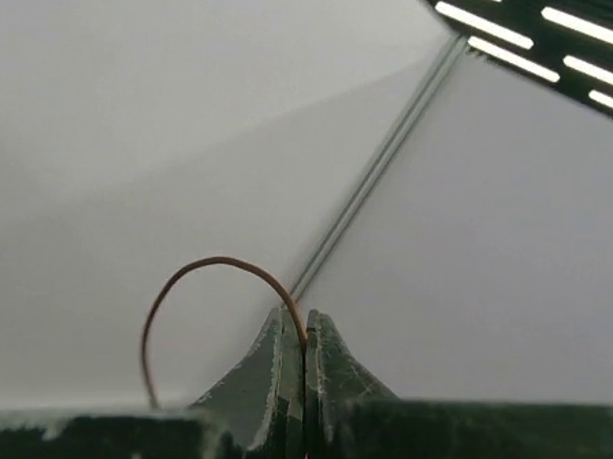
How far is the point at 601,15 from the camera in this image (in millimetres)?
1962

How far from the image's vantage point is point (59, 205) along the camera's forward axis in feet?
2.467

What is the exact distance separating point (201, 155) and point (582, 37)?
1.913 meters

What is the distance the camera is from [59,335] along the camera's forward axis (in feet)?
2.850

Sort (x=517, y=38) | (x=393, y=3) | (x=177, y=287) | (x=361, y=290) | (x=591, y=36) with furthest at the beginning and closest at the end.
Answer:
(x=517, y=38) → (x=591, y=36) → (x=361, y=290) → (x=177, y=287) → (x=393, y=3)

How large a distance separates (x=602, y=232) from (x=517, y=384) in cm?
27.9

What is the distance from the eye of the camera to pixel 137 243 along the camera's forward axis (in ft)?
2.842

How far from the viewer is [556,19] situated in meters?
2.122

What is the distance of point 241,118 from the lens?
85.1 centimetres

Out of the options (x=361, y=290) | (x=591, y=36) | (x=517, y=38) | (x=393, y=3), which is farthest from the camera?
(x=517, y=38)

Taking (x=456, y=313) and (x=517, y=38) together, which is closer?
(x=456, y=313)

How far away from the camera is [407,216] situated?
1.055 meters

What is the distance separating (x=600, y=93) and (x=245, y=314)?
205.6 centimetres

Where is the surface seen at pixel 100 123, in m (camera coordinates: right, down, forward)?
(-0.275, -0.141, 0.725)

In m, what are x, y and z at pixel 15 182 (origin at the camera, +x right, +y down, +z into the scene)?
(-0.377, -0.061, 0.699)

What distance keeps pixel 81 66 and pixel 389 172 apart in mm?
626

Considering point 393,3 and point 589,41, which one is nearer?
point 393,3

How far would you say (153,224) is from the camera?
0.867 m

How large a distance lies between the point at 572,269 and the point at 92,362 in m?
0.829

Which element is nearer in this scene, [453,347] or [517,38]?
[453,347]

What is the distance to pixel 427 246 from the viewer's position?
1.018m

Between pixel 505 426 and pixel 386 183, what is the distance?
1082 mm

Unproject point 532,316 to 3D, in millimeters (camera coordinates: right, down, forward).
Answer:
(373, 144, 873)
